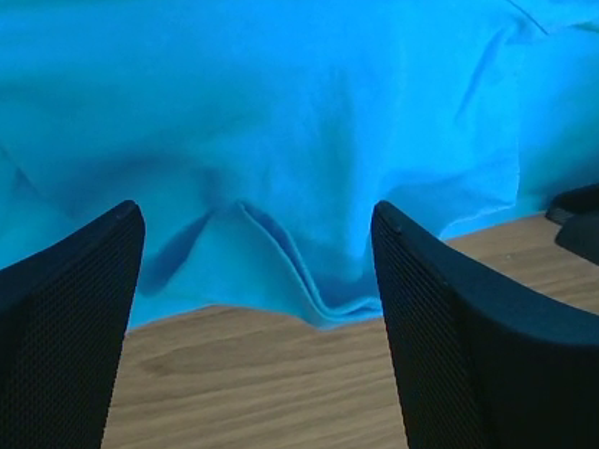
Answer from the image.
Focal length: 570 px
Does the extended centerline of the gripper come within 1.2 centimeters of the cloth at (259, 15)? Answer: no
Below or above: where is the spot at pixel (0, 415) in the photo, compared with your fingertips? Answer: below
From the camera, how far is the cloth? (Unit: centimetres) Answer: approx. 16.7 centimeters
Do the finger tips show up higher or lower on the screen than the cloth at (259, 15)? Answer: lower
